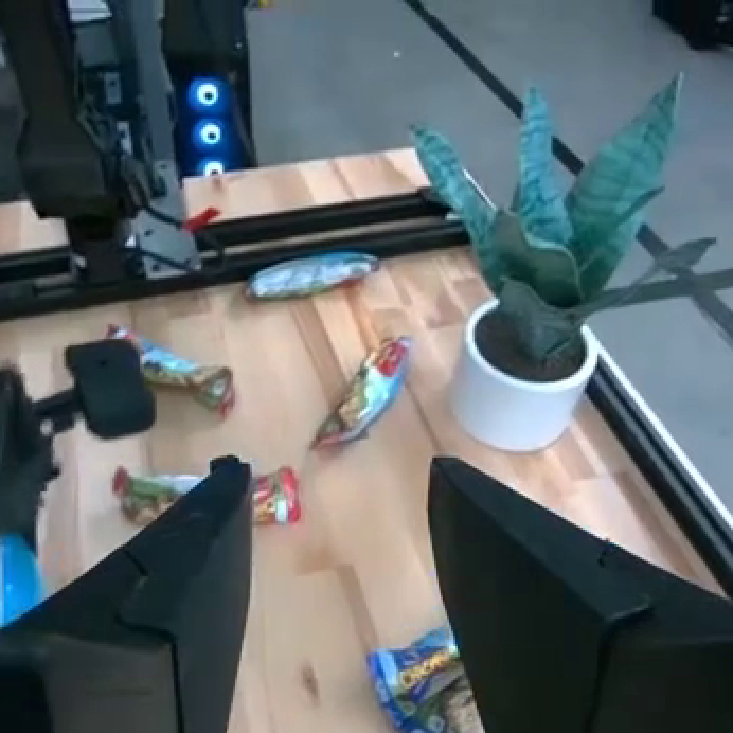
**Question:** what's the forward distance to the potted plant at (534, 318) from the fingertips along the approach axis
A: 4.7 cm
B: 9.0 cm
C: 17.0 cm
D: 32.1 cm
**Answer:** D

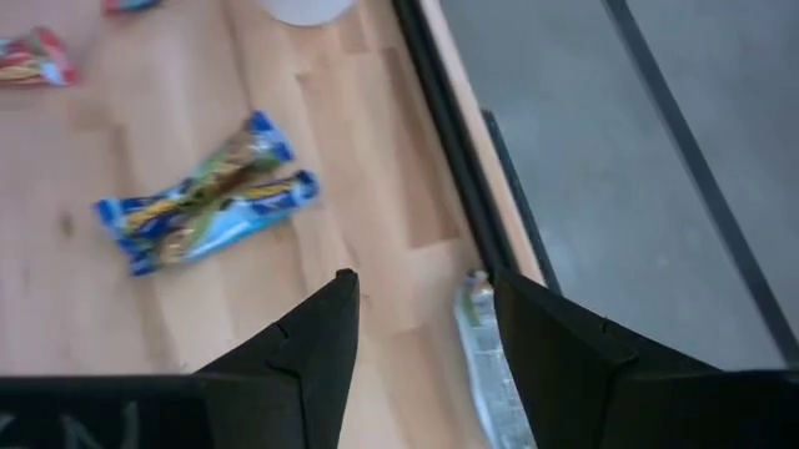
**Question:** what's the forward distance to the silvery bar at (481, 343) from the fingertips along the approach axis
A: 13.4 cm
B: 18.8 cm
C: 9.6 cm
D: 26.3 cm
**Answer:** A

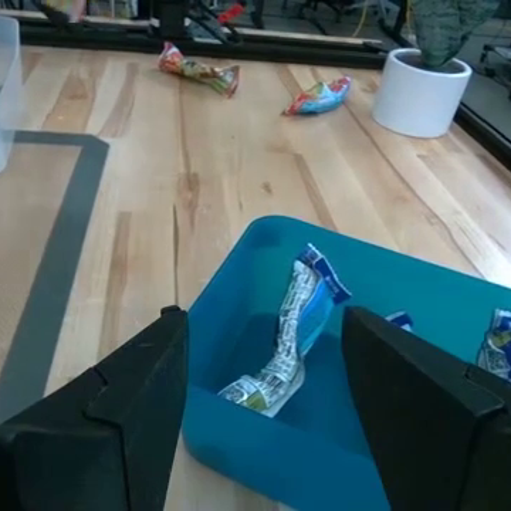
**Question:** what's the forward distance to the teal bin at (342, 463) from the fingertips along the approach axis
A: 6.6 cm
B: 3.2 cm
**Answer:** B

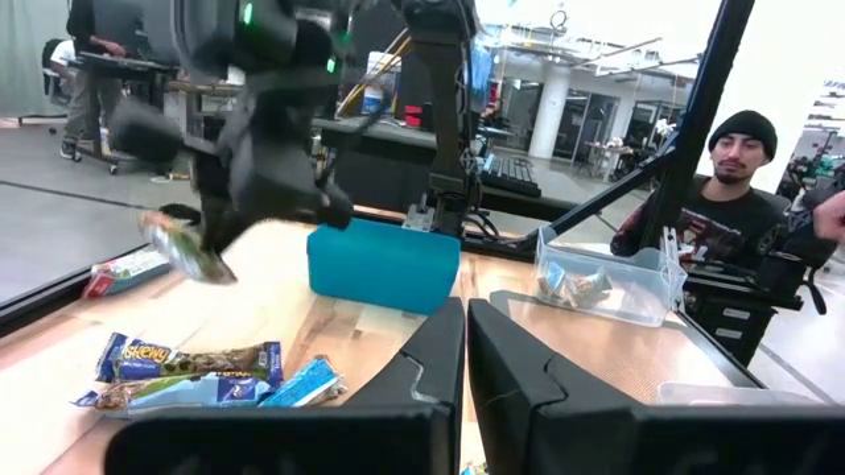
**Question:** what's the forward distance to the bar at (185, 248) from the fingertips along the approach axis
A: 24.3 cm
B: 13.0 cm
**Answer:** A

